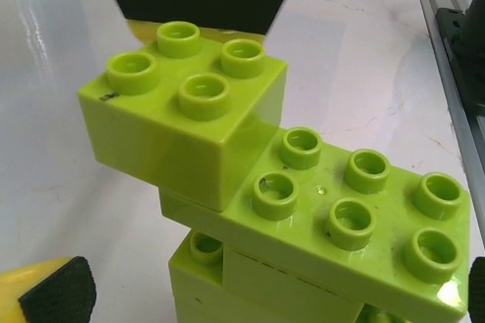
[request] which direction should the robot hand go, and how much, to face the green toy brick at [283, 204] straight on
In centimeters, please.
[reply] 0.0 right / 2.7 up
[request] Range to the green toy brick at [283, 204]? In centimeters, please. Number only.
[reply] 7.6
